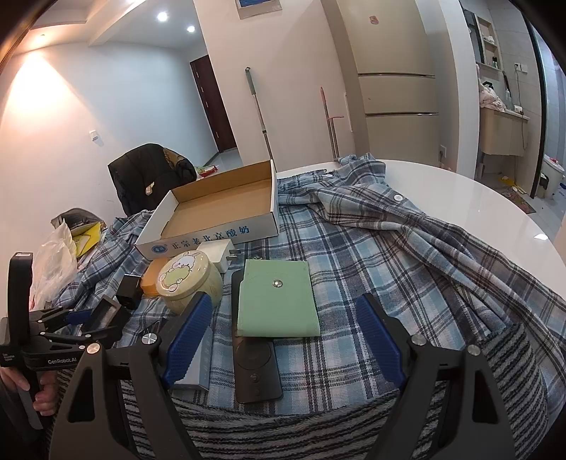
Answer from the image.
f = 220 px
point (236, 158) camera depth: 139.8 inches
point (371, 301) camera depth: 3.8 inches
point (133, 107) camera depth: 71.1 inches
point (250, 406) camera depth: 5.2 inches
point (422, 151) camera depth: 44.3 inches
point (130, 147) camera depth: 71.9 inches
